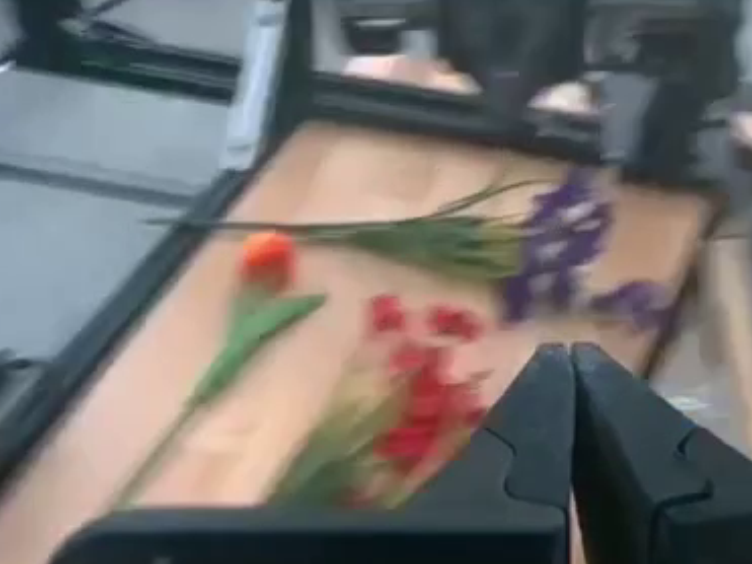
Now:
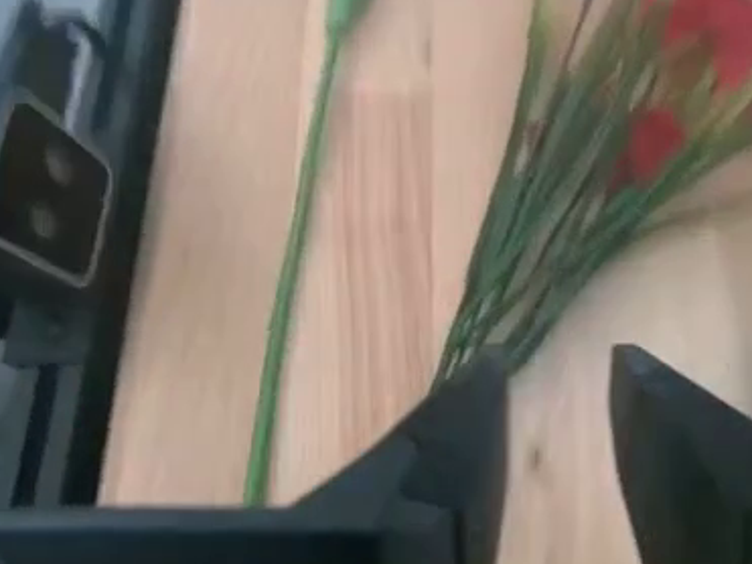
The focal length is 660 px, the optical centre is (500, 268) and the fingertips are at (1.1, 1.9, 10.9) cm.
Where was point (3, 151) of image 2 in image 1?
out of view
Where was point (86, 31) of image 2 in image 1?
[43, 364]
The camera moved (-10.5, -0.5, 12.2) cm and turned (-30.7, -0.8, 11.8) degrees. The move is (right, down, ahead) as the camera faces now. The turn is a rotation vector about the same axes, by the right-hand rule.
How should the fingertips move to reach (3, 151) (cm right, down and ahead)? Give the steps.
Same point in image 1: out of view, so can't triangulate
Estimated depth: about 16.1 cm
Right of the camera: about -12.3 cm
Down from the camera: about -2.9 cm
Offset = (right, down, depth) - fingertips = (-12.3, -2.9, 16.1) - (1.1, 1.9, 10.9) = (-13.4, -4.8, 5.2) cm
Is that point where the fingertips would close? no
